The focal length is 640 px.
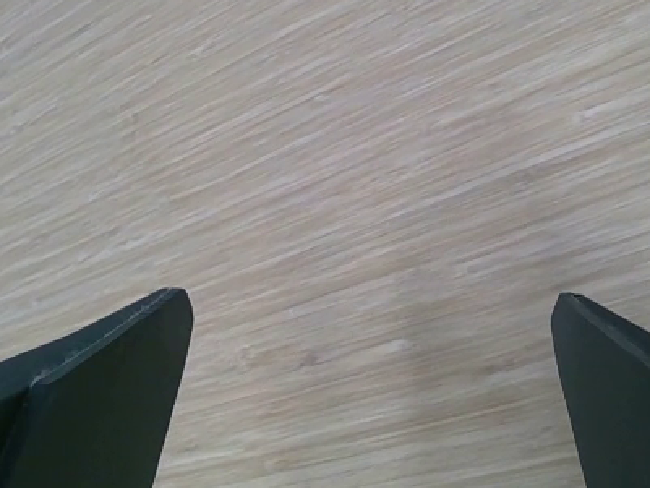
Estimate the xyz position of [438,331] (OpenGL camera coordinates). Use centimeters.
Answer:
(4.5, -3.4, -24.8)

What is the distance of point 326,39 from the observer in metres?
0.319

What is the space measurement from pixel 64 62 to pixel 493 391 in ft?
1.175

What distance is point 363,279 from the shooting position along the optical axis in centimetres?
27.1

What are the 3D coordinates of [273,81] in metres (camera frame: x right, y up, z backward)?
(-0.026, 0.084, -0.331)

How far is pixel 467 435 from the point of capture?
23.1 centimetres

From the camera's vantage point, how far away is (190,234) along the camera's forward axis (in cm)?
33.2

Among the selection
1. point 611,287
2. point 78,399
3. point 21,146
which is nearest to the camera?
point 78,399

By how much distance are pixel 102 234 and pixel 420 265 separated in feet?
0.644

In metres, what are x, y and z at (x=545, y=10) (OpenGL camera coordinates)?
(0.093, 0.099, -0.260)

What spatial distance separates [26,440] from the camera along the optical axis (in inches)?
3.43

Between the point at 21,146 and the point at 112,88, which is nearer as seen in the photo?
the point at 112,88

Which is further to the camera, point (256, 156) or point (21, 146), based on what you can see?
point (21, 146)

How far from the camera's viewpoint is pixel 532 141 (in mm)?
248

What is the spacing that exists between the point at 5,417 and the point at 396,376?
0.186 m

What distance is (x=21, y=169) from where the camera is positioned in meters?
0.426

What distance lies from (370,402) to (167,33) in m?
0.257

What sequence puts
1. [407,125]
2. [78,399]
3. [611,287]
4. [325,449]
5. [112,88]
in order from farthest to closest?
1. [112,88]
2. [407,125]
3. [325,449]
4. [611,287]
5. [78,399]

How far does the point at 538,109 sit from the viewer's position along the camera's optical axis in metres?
0.250

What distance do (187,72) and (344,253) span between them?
16.0cm

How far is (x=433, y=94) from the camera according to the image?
27.8 cm

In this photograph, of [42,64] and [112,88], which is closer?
[112,88]

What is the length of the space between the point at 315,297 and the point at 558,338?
0.149 metres
